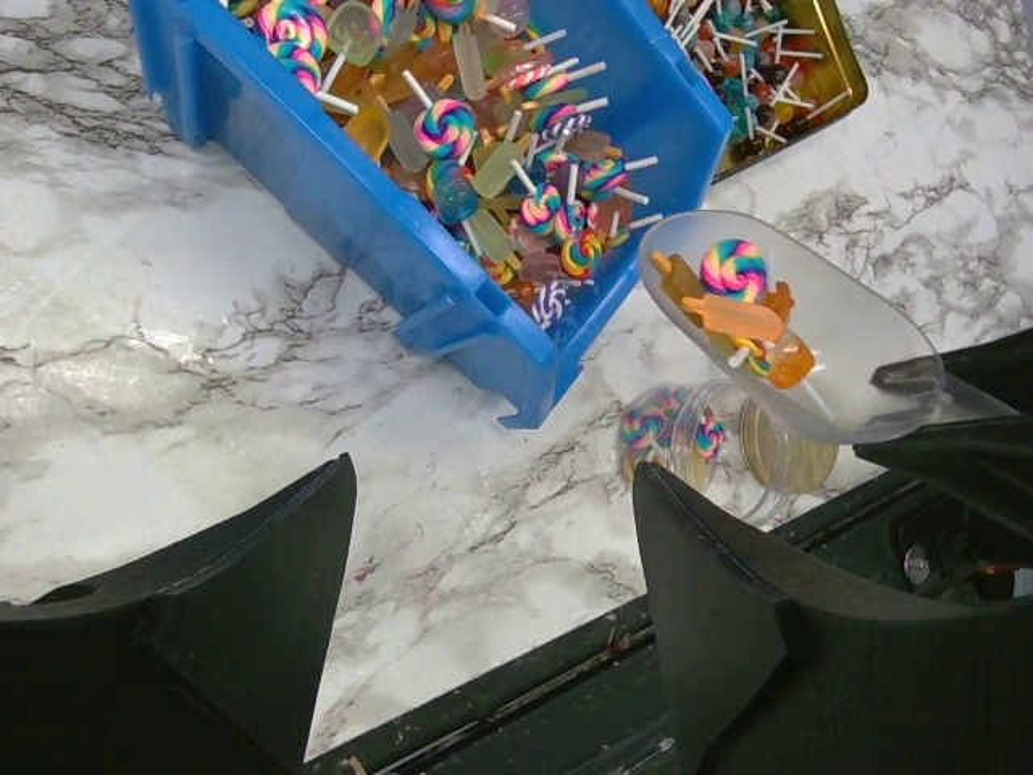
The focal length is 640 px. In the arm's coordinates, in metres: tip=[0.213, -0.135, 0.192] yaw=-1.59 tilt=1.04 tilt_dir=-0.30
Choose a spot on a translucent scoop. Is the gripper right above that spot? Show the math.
Translucent scoop: at (877, 383)
Where the gripper would land: (348, 466)
Error right in the picture ≈ 0.151 m
Error up in the picture ≈ 0.031 m
Picture right, in the arm's axes = (cos(yaw), sin(yaw)) = (cos(-1.59), sin(-1.59)) = (-0.019, -1.000)
Picture up, in the arm's axes = (-sin(yaw), cos(yaw)) = (1.000, -0.019)
Move = error right * picture right + error up * picture up = 0.151 * (-0.019, -1.000) + 0.031 * (1.000, -0.019) = (0.028, -0.152) m
Goal = tip + move = (0.213, -0.135) + (0.028, -0.152) = (0.241, -0.287) m
Distance to move = sqrt(0.028^2 + (-0.152)^2) = 0.155 m
Lined up (within 0.02 m)? 0.155 >= 0.02, so no
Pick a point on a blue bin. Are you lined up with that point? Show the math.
Blue bin: at (228, 96)
Where the gripper would land: (348, 466)
Error right in the picture ≈ -0.062 m
Error up in the picture ≈ 0.137 m
Picture right, in the arm's axes = (cos(yaw), sin(yaw)) = (cos(-1.59), sin(-1.59)) = (-0.019, -1.000)
Picture up, in the arm's axes = (-sin(yaw), cos(yaw)) = (1.000, -0.019)
Move = error right * picture right + error up * picture up = -0.062 * (-0.019, -1.000) + 0.137 * (1.000, -0.019) = (0.138, 0.059) m
Goal = tip + move = (0.213, -0.135) + (0.138, 0.059) = (0.351, -0.076) m
Distance to move = sqrt(0.138^2 + 0.059^2) = 0.150 m
Lined up (within 0.02 m)? 0.150 >= 0.02, so no
